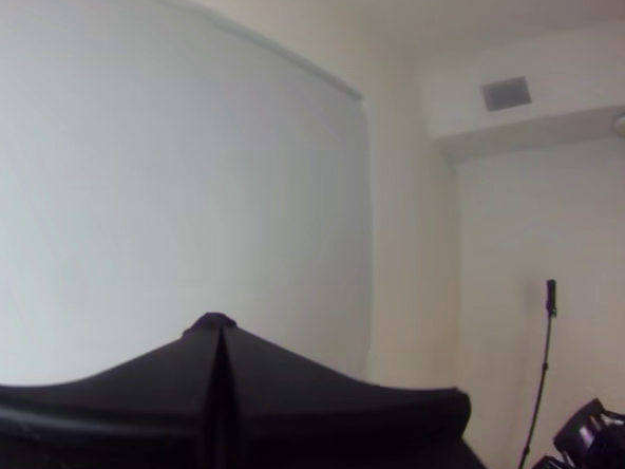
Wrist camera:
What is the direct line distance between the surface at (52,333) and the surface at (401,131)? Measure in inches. I'd say 51.9 inches.
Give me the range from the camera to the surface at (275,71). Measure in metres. About 0.869 metres from the camera.
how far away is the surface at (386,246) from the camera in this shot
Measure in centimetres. Estimated at 120.2 centimetres.
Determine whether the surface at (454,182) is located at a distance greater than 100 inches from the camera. no
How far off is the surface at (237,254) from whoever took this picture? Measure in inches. The depth is 28.6 inches.
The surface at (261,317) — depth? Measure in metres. Looks like 0.763 metres.
